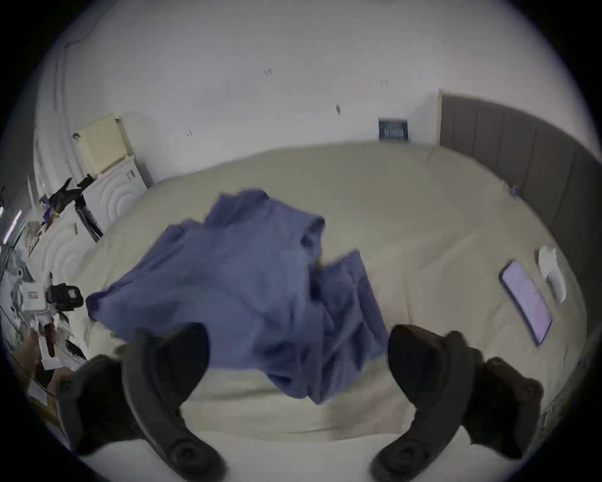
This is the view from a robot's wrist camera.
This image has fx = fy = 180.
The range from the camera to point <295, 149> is 864 millimetres.
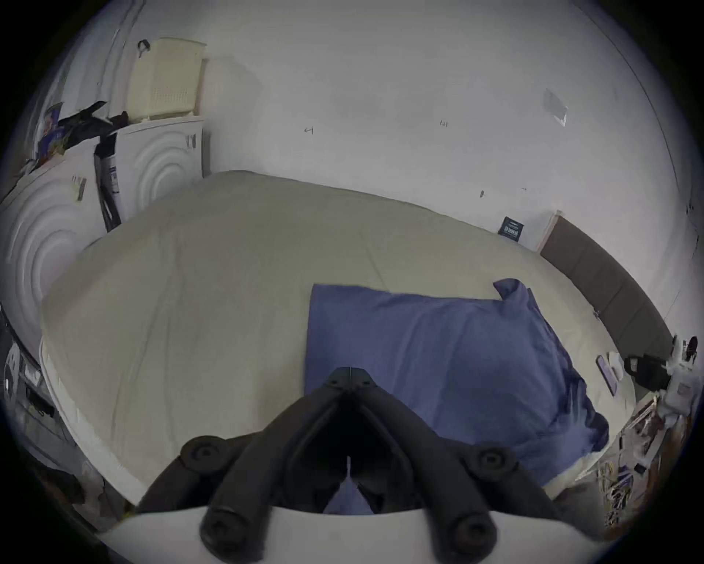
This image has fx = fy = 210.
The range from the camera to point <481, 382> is 258 millimetres.
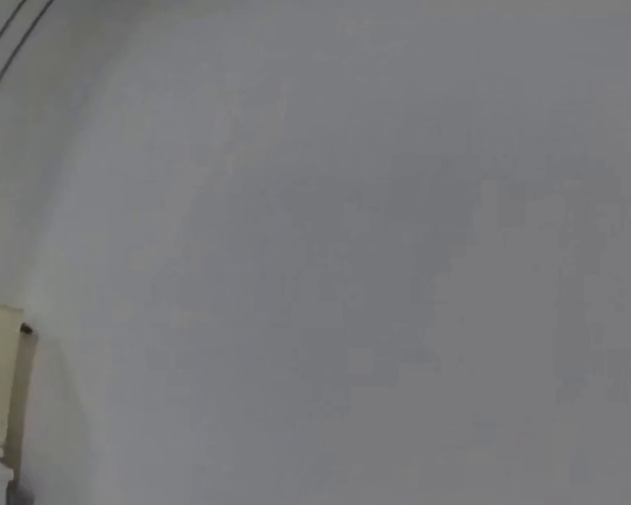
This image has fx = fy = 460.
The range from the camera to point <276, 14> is 1503 millimetres.
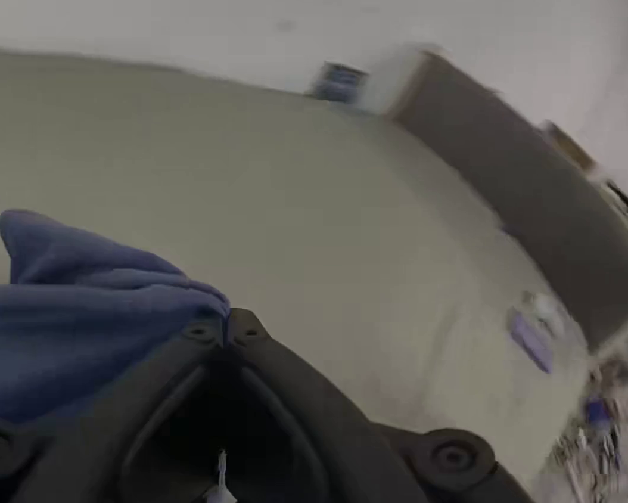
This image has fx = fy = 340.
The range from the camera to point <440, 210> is 838 millimetres.
